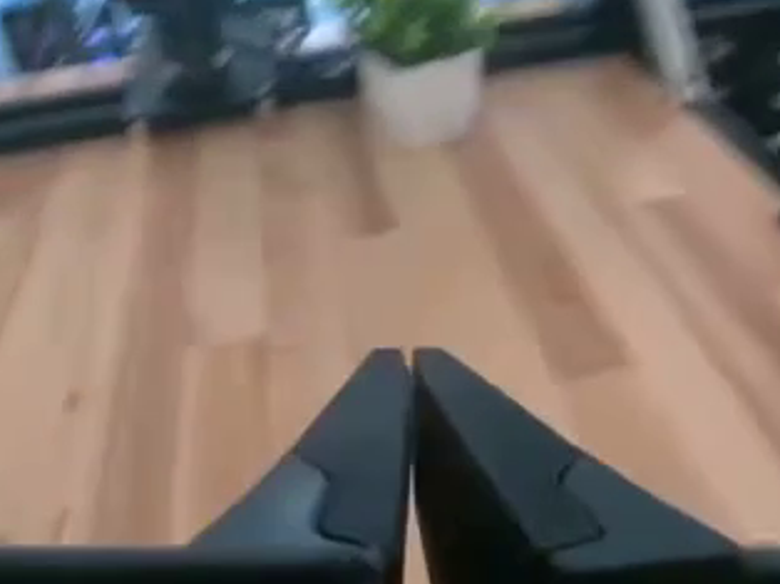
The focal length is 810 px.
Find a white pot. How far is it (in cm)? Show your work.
Pixel: (421, 98)
Edge pixels: (366, 100), (480, 97)
Size in the image = sqrt((480 - 366)^2 + (100 - 97)^2) = 114 px
Physical size ≈ 8.3 cm
Depth = focal length * physical size / size in the image = 810 * 8.3 / 114 = 59.0 cm
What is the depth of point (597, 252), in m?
0.46
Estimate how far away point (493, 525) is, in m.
0.07
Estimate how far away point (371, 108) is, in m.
0.61
